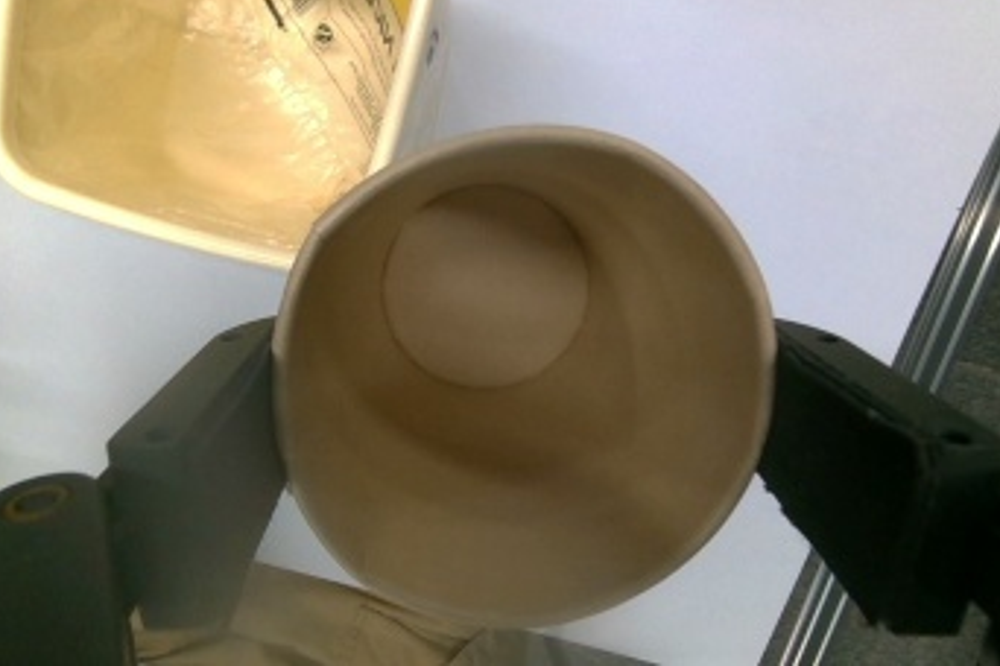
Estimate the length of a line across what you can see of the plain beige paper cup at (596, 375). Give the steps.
Real size ≈ 6.9 cm
Opposite edges: (279, 375), (770, 375)
Size in pixels = 770 − 279 = 491 px
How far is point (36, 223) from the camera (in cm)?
39.3
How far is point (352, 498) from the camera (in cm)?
10.2
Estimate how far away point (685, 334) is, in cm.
11.4
